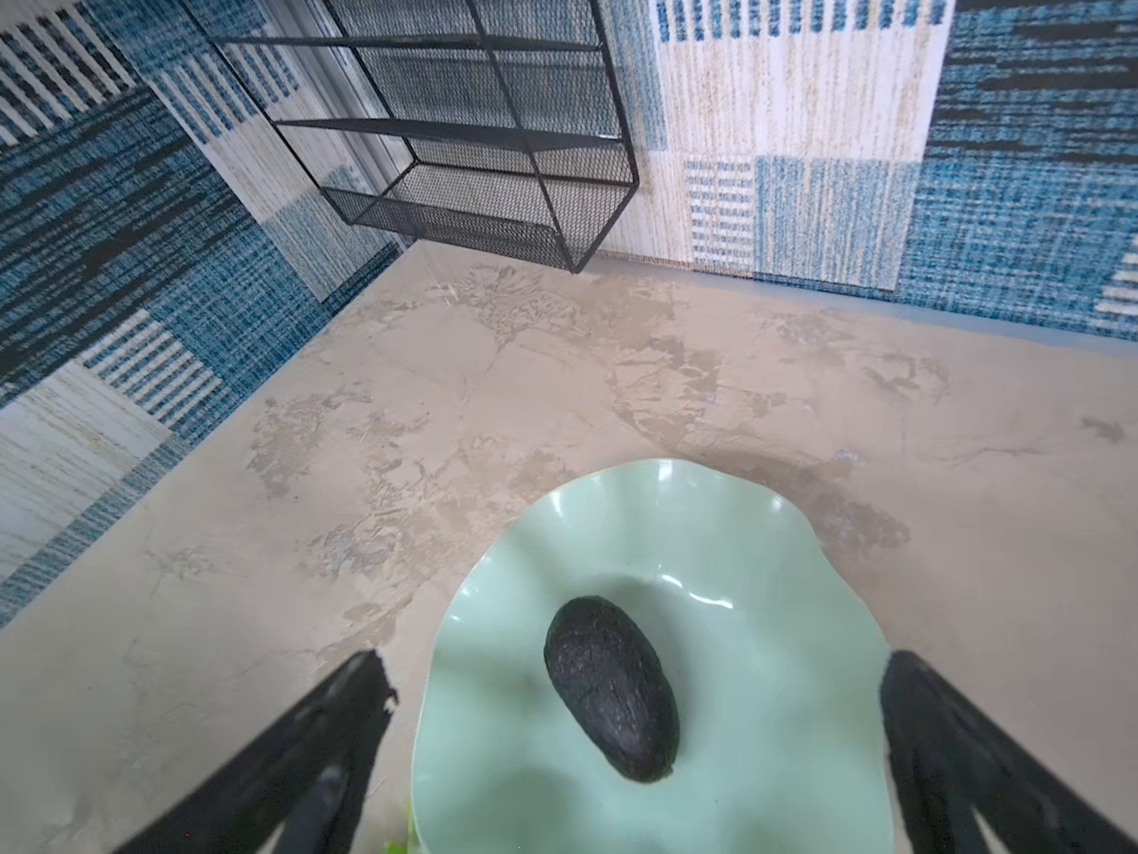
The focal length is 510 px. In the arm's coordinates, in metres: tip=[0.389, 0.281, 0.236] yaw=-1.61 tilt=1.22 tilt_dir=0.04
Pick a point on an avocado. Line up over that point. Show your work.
Avocado: pixel (604, 667)
Spot straight below the gripper: (719, 817)
Gap right in the image: about -0.047 m
Gap up in the image: about 0.054 m
Image right, in the arm's axes = (cos(yaw), sin(yaw)) = (cos(-1.61), sin(-1.61)) = (-0.039, -0.999)
Image up, in the arm's axes = (-sin(yaw), cos(yaw)) = (0.999, -0.039)
Move = gap right * image right + gap up * image up = -0.047 * (-0.039, -0.999) + 0.054 * (0.999, -0.039) = (0.056, 0.045) m
Goal = tip + move = (0.389, 0.281) + (0.056, 0.045) = (0.445, 0.326) m
Distance to move = sqrt(0.056^2 + 0.045^2) = 0.072 m
Lined up to begin with (within 0.02 m)? 0.072 >= 0.02, so no
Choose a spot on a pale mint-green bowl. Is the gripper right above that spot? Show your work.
Pale mint-green bowl: pixel (664, 536)
Spot straight below the gripper: (719, 817)
Gap right in the image: about -0.016 m
Gap up in the image: about 0.126 m
Image right, in the arm's axes = (cos(yaw), sin(yaw)) = (cos(-1.61), sin(-1.61)) = (-0.039, -0.999)
Image up, in the arm's axes = (-sin(yaw), cos(yaw)) = (0.999, -0.039)
Move = gap right * image right + gap up * image up = -0.016 * (-0.039, -0.999) + 0.126 * (0.999, -0.039) = (0.126, 0.011) m
Goal = tip + move = (0.389, 0.281) + (0.126, 0.011) = (0.515, 0.292) m
Distance to move = sqrt(0.126^2 + 0.011^2) = 0.126 m
Lined up (within 0.02 m)? 0.126 >= 0.02, so no
